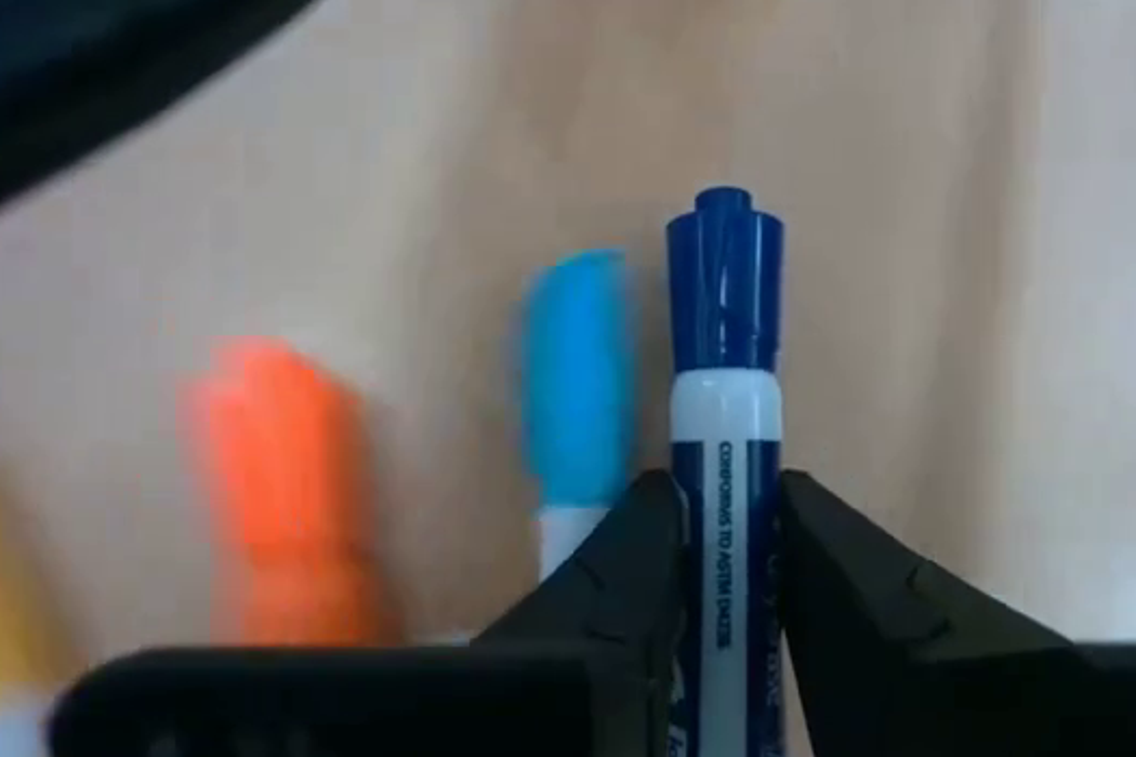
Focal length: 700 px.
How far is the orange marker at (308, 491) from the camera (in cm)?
9.9
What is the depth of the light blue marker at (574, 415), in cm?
10.4
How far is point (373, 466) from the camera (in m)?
0.107
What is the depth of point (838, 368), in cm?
12.2
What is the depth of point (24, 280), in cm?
10.3
